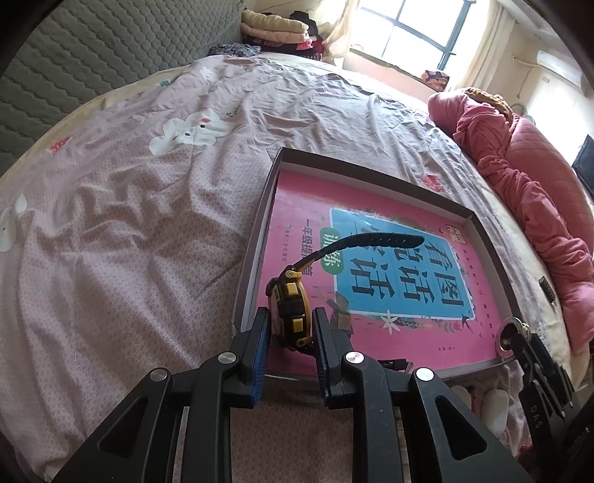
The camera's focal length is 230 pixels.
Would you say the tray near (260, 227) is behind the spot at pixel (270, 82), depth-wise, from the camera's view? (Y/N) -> N
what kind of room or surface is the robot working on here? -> It's working over a bed in a bedroom with a window.
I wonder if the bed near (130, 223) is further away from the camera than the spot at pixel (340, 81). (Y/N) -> N
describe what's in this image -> A black gripper is at a black and yellow wristwatch over a shallow pink box with a blue panel, with folded fabrics and a pink quilt in the background.
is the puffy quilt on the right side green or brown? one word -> Pink
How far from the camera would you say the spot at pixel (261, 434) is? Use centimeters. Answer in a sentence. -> The spot at pixel (261, 434) sits about 10.4 cm away.
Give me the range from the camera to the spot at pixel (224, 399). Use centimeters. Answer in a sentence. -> The camera is 6.1 cm from the spot at pixel (224, 399).
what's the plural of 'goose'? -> Geese
